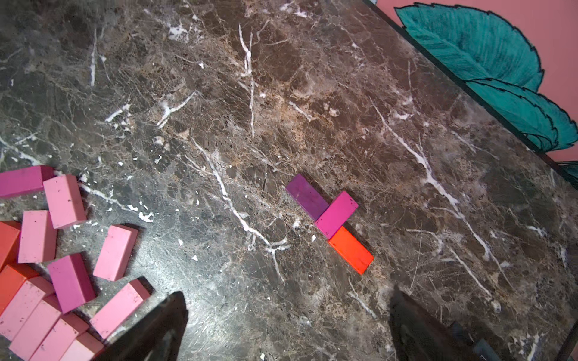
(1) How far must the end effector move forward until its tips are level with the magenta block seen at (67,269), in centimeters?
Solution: 11.7
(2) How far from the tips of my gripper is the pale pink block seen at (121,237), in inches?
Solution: 10.6
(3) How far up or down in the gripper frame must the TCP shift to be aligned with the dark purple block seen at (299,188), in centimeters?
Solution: down by 4.1
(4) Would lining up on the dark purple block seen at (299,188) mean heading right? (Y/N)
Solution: Y.
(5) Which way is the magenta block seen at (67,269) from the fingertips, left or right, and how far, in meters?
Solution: left by 0.276
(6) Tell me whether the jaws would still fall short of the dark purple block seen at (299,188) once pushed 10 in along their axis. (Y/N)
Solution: N.
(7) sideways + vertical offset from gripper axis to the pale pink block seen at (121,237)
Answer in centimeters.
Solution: left by 21.3, down by 8.4
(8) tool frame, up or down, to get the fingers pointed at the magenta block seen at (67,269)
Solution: down
